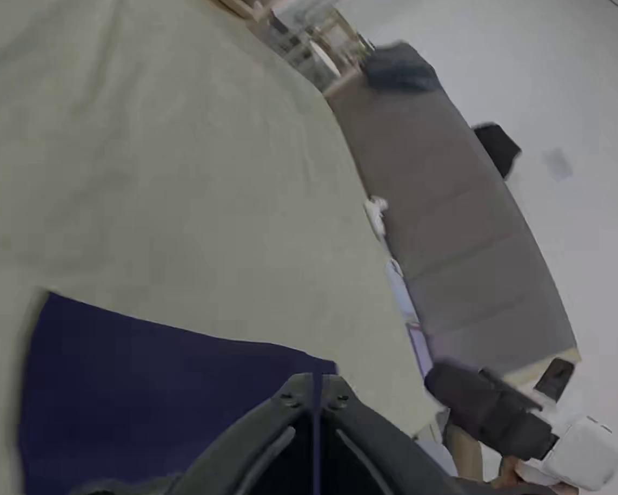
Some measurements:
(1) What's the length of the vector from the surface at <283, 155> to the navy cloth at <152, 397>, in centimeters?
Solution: About 48.7 cm
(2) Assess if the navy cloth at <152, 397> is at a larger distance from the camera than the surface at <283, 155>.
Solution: No
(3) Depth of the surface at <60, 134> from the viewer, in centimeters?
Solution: About 22.2 cm
